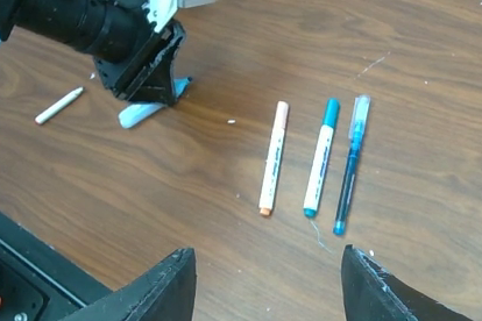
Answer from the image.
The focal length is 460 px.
(1) Give the sideways direction in the photo in which the light blue cap at pixel <333, 106> must be moved to align with the gripper.
Solution: left
(2) so is the blue pen at pixel <361, 106> more than 59 cm from the fingertips in a straight line or what? (yes/no)
Solution: No.
(3) Would the salmon-ended pen at pixel <281, 114> need to travel left to come in line with the gripper, which stays still? (yes/no)
Solution: Yes.
